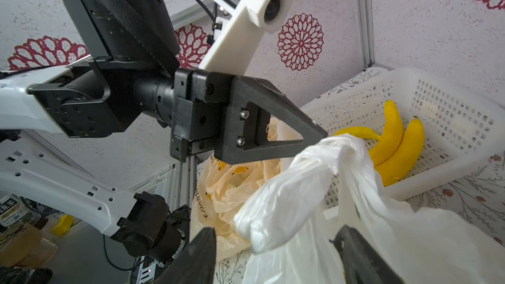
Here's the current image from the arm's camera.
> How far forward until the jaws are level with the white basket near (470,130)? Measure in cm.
Roughly 25.7cm ahead of the tips.
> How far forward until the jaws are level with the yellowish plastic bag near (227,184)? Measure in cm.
Roughly 25.2cm ahead of the tips.
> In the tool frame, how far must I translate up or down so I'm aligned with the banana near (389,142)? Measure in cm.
Move 11.5cm down.
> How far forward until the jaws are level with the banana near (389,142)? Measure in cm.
Roughly 27.4cm ahead of the tips.
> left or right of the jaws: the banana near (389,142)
I'm going with right.
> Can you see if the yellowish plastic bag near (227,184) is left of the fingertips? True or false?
true
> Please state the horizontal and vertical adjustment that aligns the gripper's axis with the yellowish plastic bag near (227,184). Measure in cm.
Go 10.5cm to the left and 19.5cm down.
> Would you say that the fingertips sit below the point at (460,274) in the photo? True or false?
False.
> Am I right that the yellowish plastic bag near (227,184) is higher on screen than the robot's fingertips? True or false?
True.
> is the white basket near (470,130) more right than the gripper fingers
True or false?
true
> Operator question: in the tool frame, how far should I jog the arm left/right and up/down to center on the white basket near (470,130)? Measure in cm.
Move 33.6cm to the right and 8.1cm down.
